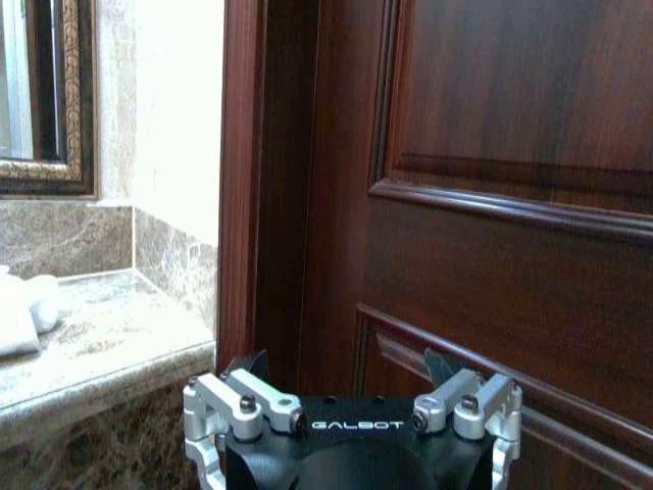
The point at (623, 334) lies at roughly 11.7 inches from the camera.
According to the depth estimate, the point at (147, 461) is 20.5 inches from the camera.
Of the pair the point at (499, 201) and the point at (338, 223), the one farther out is the point at (338, 223).
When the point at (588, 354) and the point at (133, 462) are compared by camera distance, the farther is the point at (133, 462).
